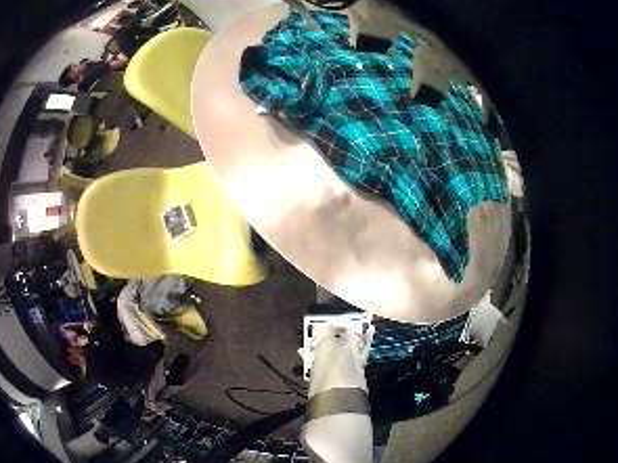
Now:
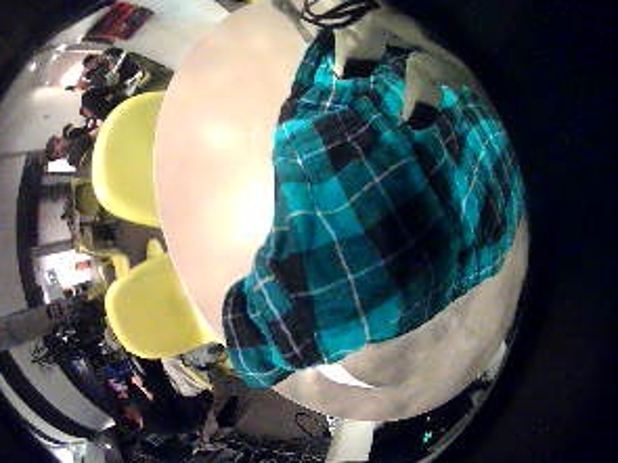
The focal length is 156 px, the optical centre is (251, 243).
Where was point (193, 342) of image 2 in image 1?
[160, 268]
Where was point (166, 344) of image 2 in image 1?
[132, 263]
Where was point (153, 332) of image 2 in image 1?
[119, 244]
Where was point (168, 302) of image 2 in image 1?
[142, 220]
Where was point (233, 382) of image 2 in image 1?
[187, 339]
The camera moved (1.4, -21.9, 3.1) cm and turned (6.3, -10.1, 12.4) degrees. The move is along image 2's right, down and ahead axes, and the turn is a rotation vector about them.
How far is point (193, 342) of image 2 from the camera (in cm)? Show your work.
Same point in image 1: (160, 268)
Lens distortion: too large to triangulate
Estimated depth ≈ 65.6 cm
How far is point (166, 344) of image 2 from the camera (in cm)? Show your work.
Same point in image 1: (132, 263)
Lens distortion: too large to triangulate
Estimated depth ≈ 56.8 cm
